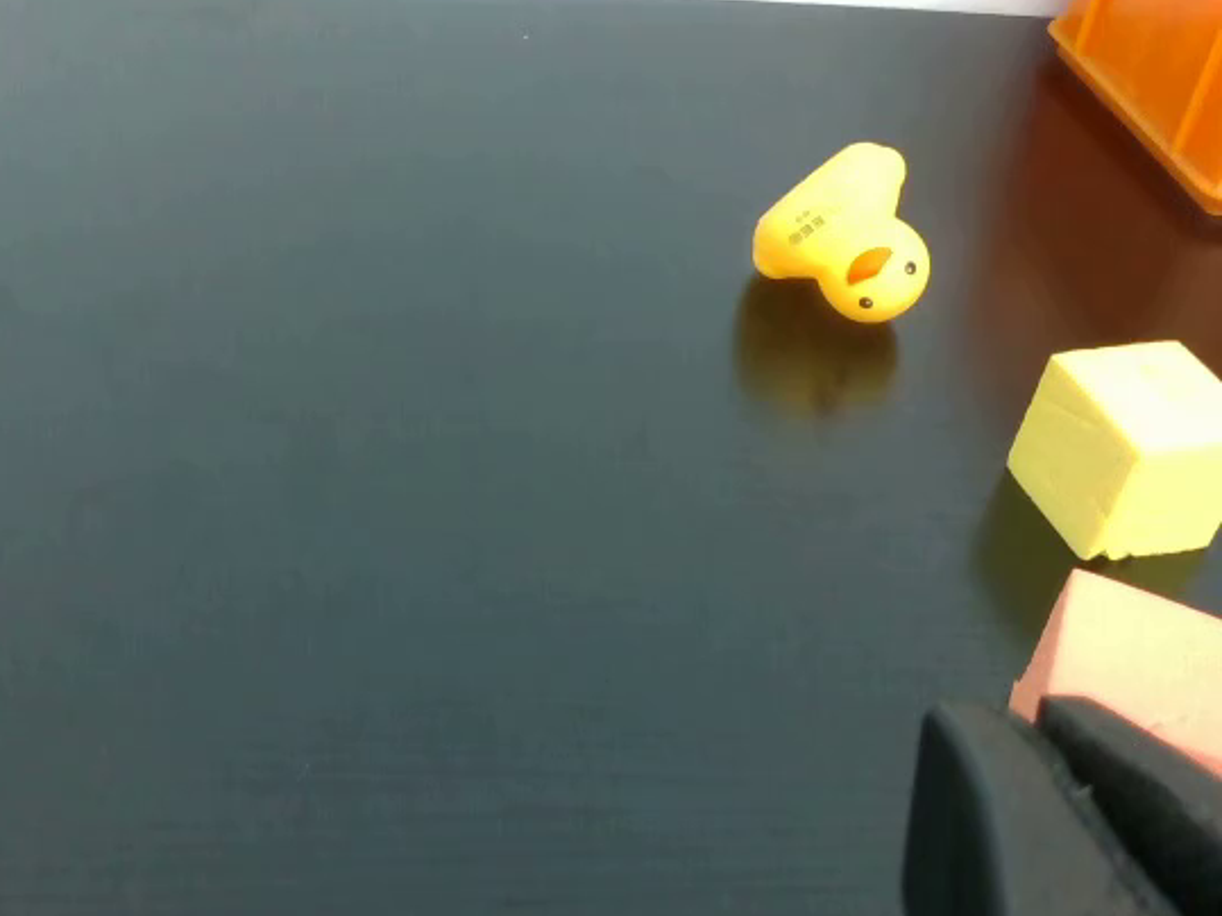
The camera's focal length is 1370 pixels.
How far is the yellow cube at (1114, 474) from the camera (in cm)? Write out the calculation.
Real size ≈ 5.1 cm
Opposite edges: (1114, 345), (1114, 558)
Size in the image = 558 − 345 = 213 px
Depth = focal length × real size ÷ size in the image = 1370 × 5.1 ÷ 213 = 32.8 cm
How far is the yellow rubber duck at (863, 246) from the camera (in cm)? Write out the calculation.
Real size ≈ 4.6 cm
Opposite edges: (801, 184), (916, 300)
Size in the image = √((916 − 801)² + (300 − 184)²) = 163 px
Depth = focal length × real size ÷ size in the image = 1370 × 4.6 ÷ 163 = 38.7 cm
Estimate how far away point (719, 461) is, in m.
0.346
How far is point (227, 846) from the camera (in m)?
0.250
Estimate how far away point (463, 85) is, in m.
0.503
